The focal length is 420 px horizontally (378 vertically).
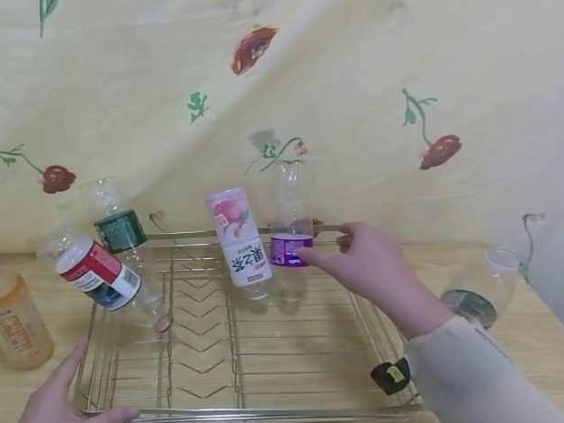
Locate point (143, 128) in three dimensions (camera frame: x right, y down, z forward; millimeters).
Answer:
(-200, -135, 595)

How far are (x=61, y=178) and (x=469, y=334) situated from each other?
580mm

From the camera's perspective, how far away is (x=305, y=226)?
2.109 feet

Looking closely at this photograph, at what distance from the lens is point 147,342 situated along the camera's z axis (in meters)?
0.601

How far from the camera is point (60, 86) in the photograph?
497 millimetres

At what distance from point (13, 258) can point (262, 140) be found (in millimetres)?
520

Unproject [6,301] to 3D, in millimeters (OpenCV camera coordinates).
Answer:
(-322, 118, 448)

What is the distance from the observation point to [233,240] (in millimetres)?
610

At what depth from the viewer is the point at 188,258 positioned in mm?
683

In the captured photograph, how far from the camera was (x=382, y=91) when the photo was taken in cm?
62.9

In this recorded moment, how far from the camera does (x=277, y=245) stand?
0.640m

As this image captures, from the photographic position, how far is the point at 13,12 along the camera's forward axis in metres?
0.422

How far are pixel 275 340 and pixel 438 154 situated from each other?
39.2cm

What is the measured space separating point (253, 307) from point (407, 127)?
381mm

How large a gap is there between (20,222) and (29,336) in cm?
26.1

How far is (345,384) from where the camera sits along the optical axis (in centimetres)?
59.9

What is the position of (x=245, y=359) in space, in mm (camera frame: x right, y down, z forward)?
(-51, 231, 597)
